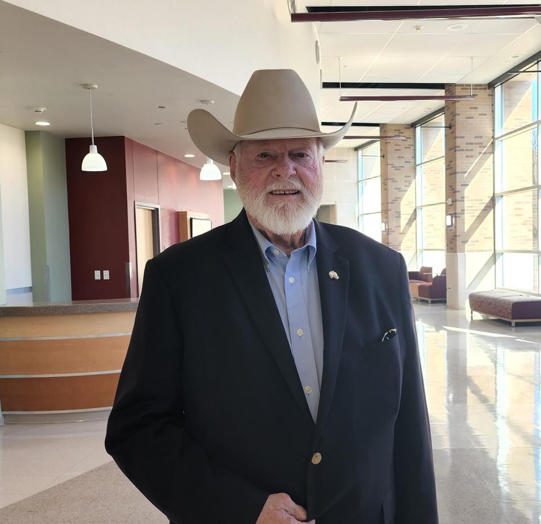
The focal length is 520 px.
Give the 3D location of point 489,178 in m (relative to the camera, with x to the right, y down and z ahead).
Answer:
(5.13, -1.95, 12.23)

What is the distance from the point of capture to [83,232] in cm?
794

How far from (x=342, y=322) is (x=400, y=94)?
1296 centimetres

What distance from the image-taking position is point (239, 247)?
142cm

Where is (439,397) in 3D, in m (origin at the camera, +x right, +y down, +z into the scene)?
(1.75, 1.40, 5.38)

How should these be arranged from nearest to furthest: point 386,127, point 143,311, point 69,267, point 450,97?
point 143,311, point 69,267, point 450,97, point 386,127

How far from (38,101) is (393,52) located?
22.5 ft

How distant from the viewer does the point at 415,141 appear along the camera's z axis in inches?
647

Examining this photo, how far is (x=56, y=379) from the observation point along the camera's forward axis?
16.2 feet

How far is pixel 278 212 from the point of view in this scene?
56.1 inches

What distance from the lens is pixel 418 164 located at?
16.2m

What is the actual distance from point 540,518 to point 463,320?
26.6 feet

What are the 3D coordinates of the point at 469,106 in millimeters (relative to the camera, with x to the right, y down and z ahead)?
(4619, -3600, 12102)

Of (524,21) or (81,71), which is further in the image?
(524,21)

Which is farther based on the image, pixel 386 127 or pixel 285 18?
pixel 386 127

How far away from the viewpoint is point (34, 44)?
387 centimetres

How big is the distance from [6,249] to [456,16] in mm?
6417

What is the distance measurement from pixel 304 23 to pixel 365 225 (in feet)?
41.6

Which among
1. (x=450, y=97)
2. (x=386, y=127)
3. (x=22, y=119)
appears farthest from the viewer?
(x=386, y=127)

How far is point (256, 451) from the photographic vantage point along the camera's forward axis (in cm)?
126

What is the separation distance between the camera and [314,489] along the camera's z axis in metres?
1.23

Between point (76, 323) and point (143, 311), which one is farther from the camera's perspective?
point (76, 323)

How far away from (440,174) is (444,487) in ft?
44.1
